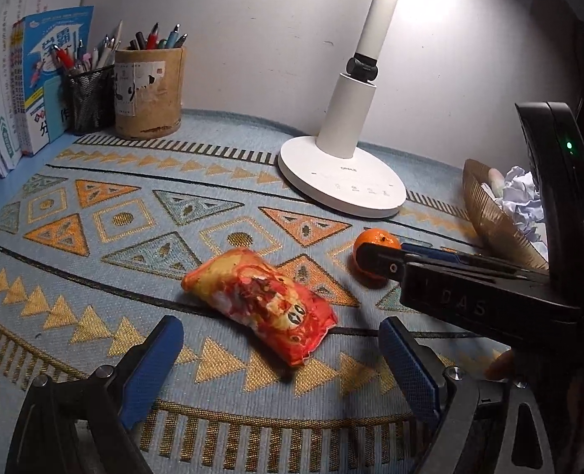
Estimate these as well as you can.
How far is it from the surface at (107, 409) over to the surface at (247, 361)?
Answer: The distance is about 8.8 cm.
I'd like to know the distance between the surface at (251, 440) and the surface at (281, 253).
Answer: Roughly 13.1 cm.
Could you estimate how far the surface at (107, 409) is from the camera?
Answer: I'd say 4.7 cm.
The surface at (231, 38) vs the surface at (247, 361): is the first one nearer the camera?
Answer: No.
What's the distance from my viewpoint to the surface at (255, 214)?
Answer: About 21.8 cm from the camera.
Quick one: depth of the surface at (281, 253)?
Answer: The surface at (281, 253) sits about 19.3 cm away.
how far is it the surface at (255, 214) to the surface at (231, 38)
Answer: That's roughly 26.3 cm.
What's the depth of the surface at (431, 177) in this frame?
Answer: About 38.6 cm.
